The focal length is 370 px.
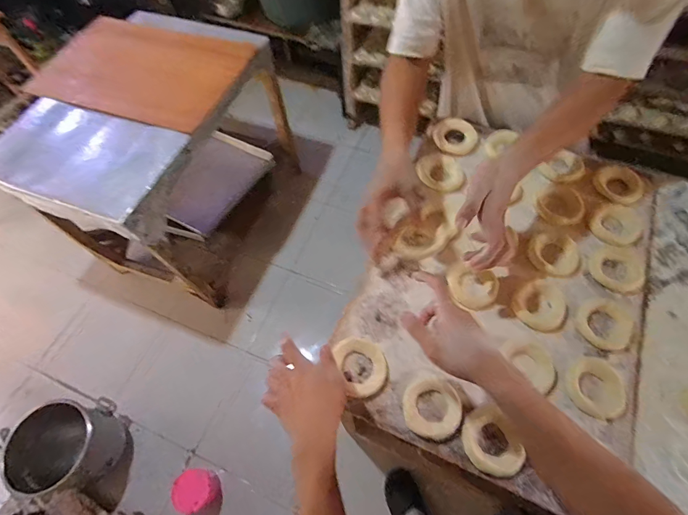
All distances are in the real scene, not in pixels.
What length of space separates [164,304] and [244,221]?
0.490 m

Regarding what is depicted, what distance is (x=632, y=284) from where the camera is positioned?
0.594 meters

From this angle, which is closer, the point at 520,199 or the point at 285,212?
the point at 520,199

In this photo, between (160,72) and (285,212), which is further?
(285,212)

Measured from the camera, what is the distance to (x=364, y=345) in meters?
0.563

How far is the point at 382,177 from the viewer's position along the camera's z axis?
0.576m

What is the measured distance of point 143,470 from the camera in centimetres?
136.2

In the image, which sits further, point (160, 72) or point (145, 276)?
point (145, 276)

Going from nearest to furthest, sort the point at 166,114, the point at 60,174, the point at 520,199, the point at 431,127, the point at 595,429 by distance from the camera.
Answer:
the point at 595,429
the point at 520,199
the point at 431,127
the point at 60,174
the point at 166,114

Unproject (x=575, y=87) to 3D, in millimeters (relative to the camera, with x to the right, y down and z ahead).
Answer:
(427, -315, 681)

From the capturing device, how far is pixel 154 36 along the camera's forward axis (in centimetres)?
138.8

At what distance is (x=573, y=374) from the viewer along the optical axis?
1.740 ft

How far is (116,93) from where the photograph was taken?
1217 millimetres

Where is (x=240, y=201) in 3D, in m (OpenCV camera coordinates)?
(-0.478, -0.260, 1.702)

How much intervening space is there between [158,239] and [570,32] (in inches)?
43.42

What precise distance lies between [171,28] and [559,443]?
1746 millimetres

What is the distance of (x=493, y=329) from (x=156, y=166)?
0.981 m

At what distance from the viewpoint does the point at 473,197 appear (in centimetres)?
50.8

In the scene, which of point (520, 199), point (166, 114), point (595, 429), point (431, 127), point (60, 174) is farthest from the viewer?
point (166, 114)

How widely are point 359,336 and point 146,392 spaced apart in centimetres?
125.5

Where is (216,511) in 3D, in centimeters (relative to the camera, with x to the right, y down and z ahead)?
(-43.5, 87.0, 126.2)

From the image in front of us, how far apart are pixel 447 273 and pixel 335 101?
1877 mm

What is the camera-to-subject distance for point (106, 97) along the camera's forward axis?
1204 mm
